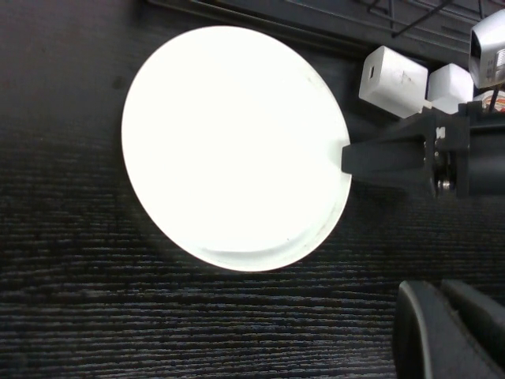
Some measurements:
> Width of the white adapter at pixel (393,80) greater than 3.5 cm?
yes
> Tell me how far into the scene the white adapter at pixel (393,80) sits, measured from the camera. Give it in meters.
approx. 0.441 m
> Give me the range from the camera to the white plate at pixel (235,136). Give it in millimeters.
approx. 391 mm
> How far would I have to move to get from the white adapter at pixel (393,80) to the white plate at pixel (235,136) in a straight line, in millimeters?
approx. 162 mm
